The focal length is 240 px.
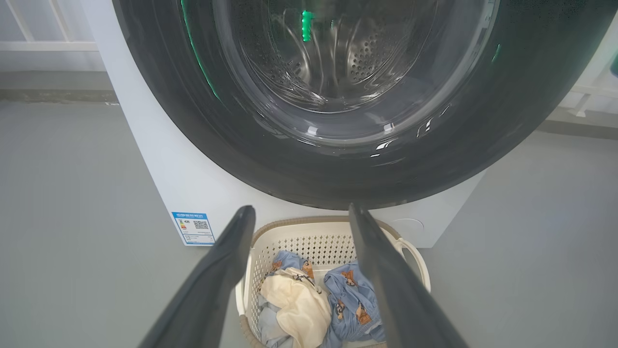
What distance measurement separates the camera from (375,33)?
0.31 meters

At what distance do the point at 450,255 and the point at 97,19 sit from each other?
29.38 inches

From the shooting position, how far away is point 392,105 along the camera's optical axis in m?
0.35

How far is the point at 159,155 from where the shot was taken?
1.186ft

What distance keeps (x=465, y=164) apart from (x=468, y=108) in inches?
3.03

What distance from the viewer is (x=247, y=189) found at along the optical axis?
40.9cm

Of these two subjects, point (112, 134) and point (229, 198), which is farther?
point (112, 134)

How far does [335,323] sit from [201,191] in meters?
0.31

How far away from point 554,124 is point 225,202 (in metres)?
1.60

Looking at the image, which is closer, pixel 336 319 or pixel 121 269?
pixel 336 319

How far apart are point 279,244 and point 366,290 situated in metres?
0.18

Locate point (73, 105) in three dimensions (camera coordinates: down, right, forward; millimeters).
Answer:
(-270, -1004, 974)

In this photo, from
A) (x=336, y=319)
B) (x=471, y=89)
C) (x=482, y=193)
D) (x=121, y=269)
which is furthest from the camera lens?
(x=482, y=193)

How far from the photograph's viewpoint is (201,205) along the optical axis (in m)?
0.43

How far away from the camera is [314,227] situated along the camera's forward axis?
18.19 inches

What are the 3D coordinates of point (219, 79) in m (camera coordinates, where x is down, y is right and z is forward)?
(-0.108, -0.107, 0.289)

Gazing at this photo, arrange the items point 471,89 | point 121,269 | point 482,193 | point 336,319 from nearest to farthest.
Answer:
point 471,89 < point 336,319 < point 121,269 < point 482,193

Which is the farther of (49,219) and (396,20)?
(49,219)

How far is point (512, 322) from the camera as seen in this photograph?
447mm

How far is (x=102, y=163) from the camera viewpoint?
719 millimetres

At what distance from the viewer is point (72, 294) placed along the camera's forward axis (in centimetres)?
42.7

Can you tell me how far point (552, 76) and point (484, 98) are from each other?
6.6 cm

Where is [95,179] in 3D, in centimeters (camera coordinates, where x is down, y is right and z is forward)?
(3.1, -61.3, 66.7)
